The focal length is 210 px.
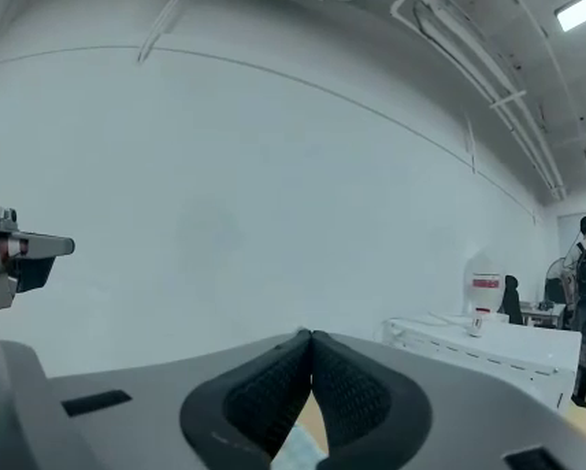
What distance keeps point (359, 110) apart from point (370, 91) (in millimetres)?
244

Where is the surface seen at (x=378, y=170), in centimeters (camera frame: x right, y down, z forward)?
(49.7, -37.8, 111.3)

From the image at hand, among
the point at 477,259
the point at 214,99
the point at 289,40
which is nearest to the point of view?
the point at 214,99

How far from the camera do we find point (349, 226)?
101.5cm

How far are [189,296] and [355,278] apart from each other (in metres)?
0.758

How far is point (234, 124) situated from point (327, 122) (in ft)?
1.638

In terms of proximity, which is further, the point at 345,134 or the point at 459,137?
the point at 459,137

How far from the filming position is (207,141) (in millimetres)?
843

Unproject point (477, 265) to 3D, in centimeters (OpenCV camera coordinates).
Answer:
(137.8, 23.8, 121.1)

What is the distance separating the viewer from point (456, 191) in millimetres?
1367

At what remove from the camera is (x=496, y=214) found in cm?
161.7

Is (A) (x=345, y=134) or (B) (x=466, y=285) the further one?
(B) (x=466, y=285)

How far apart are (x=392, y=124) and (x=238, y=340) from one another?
1.542 m

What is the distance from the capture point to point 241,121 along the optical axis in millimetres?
897

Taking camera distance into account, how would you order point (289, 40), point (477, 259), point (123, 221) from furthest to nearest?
point (477, 259) > point (289, 40) > point (123, 221)

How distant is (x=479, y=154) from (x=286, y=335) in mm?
2508

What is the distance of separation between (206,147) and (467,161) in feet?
7.031

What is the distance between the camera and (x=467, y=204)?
55.50 inches

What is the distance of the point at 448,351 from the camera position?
0.320 meters

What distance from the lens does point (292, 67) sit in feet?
3.307

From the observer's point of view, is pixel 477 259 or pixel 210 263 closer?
pixel 210 263

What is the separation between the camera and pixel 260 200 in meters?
0.895

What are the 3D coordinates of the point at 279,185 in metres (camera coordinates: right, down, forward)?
(-0.061, -0.224, 0.926)
